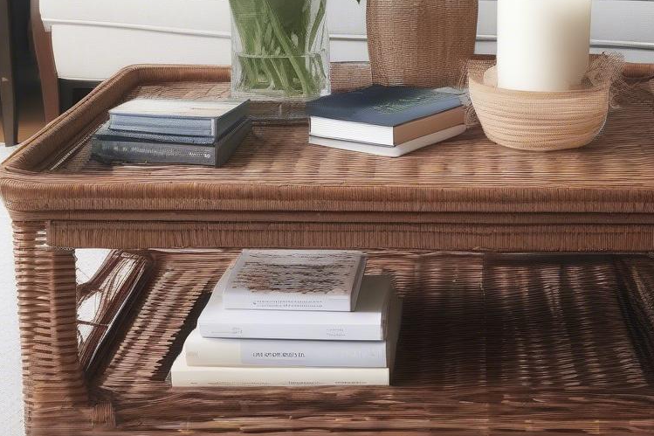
Out of the blue book at 385,114 and the hardcover book at 271,377, the one that is bigger in person is the hardcover book.
Taking its longest dimension, the woven rope candle holder at 545,108 measures about 0.17 metres.
